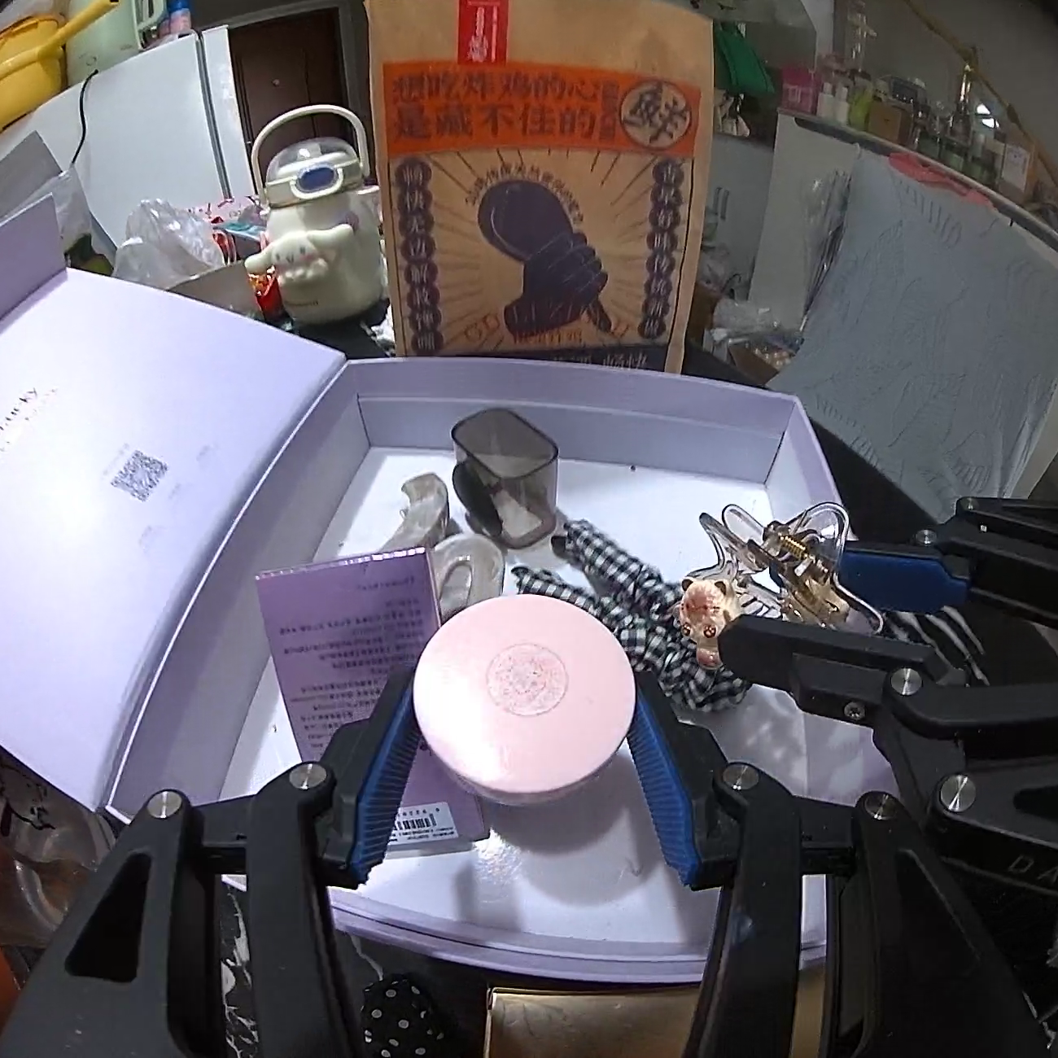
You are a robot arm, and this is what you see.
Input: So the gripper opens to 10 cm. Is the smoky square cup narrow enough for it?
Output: yes
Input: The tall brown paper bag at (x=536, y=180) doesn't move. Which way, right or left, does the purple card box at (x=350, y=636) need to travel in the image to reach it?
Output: right
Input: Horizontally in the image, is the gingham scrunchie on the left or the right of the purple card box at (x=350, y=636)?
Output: right
